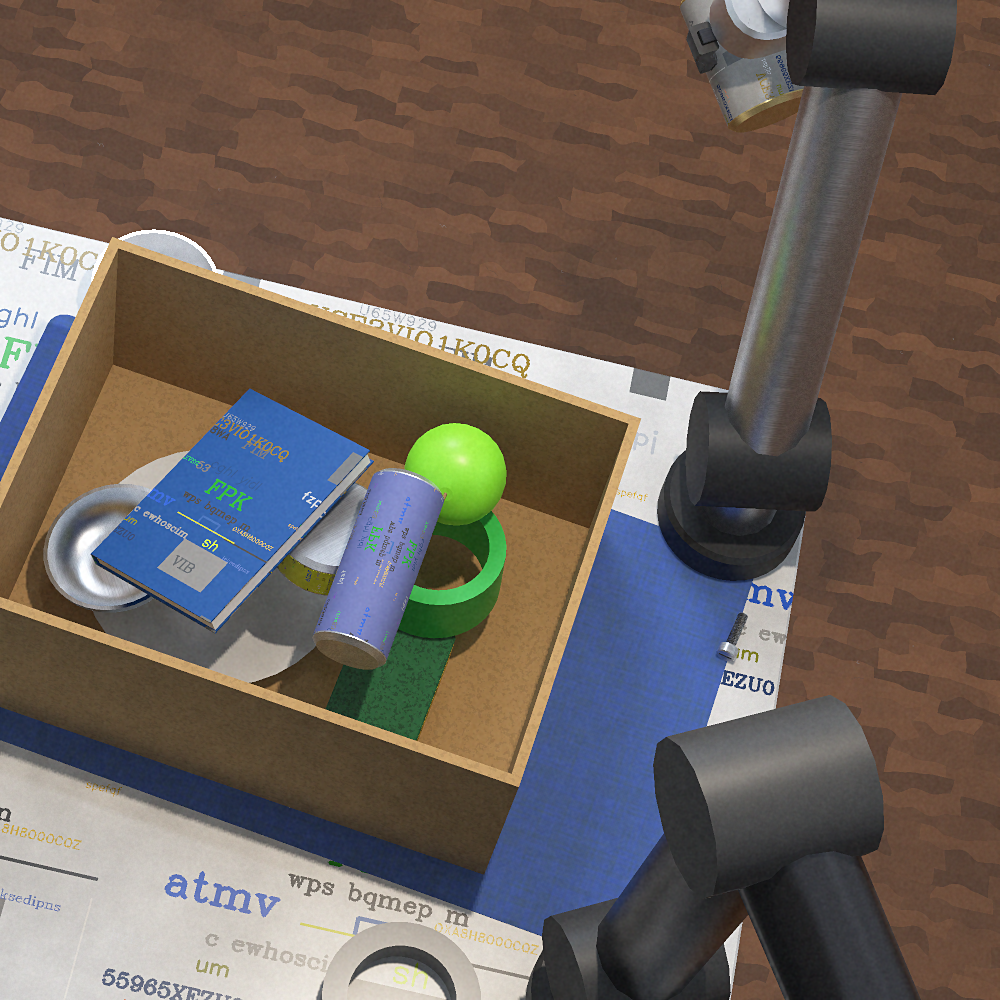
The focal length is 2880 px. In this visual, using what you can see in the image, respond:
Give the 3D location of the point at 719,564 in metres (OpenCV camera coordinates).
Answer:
(0.165, 0.049, 2.171)

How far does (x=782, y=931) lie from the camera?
1596 mm

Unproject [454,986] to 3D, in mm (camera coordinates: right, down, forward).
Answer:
(-32, 337, 1995)

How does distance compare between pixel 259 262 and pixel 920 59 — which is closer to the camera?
pixel 920 59

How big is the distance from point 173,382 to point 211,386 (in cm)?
3.3

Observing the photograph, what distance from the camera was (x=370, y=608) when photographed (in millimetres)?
1952

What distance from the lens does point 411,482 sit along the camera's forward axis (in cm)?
198.8

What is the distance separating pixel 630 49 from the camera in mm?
3381

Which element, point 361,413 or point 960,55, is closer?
point 361,413

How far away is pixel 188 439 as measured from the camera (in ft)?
7.164

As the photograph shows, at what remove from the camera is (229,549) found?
6.553ft

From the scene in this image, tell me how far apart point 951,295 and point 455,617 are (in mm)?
1371

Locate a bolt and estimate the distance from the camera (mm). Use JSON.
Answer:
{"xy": [729, 646], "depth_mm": 2154}

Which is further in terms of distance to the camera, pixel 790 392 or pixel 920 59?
pixel 790 392

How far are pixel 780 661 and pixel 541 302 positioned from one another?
1099mm

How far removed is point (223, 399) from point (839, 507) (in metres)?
1.107

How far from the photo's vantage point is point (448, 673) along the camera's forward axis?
2.125 metres

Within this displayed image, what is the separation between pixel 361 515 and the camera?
78.35 inches
